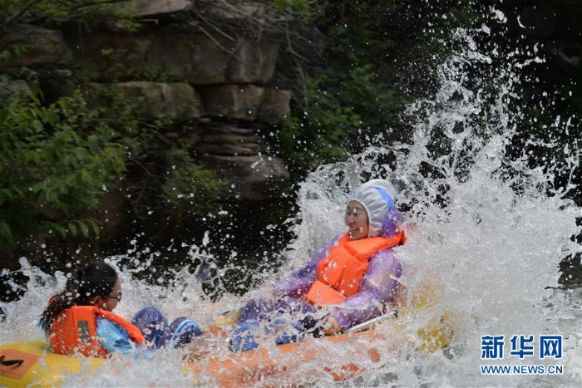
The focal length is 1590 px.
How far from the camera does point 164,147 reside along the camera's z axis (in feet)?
42.6

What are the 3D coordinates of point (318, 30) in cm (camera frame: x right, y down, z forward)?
(27, -161, 1566)

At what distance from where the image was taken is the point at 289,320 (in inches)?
307

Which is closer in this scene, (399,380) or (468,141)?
(399,380)

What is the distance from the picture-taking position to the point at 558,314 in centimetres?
1000

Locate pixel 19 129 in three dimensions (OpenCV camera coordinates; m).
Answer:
(-1.62, -0.39, 9.52)

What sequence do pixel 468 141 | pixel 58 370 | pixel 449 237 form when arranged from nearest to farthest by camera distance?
pixel 58 370 → pixel 449 237 → pixel 468 141

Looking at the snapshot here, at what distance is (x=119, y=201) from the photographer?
12.7 metres

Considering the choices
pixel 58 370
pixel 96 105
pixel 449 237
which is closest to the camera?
pixel 58 370

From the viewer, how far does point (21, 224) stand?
10164 millimetres

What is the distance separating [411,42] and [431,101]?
44.8 inches

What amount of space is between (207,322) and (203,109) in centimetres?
537

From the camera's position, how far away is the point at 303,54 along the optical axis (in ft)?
50.5

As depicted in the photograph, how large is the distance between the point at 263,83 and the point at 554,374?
581 cm

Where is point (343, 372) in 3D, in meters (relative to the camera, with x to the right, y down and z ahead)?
(0.25, 0.84, 7.52)

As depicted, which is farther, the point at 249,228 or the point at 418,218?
the point at 249,228

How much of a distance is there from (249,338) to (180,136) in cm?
588

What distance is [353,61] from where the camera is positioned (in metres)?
16.0

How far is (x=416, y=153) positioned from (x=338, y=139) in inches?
131

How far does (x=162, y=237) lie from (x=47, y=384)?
269 inches

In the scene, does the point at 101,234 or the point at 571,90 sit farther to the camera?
the point at 571,90

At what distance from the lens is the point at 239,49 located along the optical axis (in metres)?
13.2

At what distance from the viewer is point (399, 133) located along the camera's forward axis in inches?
620
